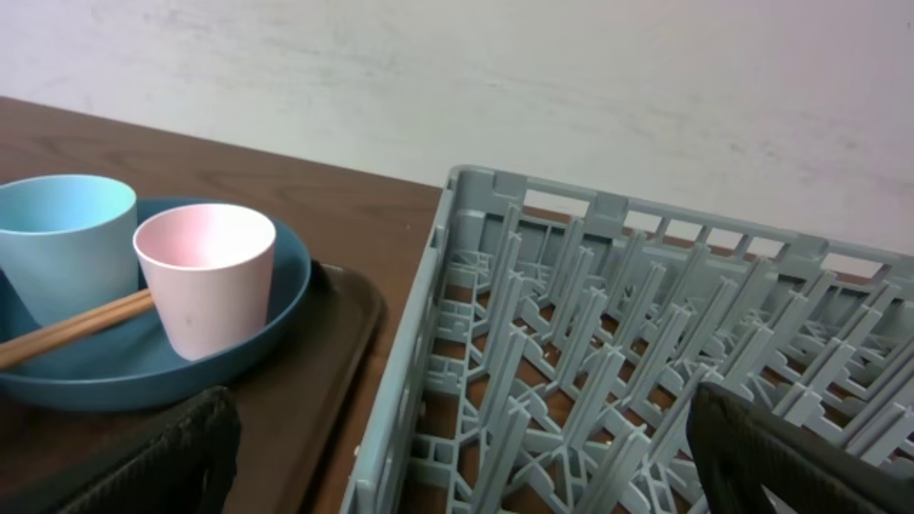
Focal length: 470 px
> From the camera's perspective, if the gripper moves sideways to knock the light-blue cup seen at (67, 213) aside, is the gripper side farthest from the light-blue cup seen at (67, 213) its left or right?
right
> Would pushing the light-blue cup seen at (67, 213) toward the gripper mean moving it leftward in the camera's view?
no
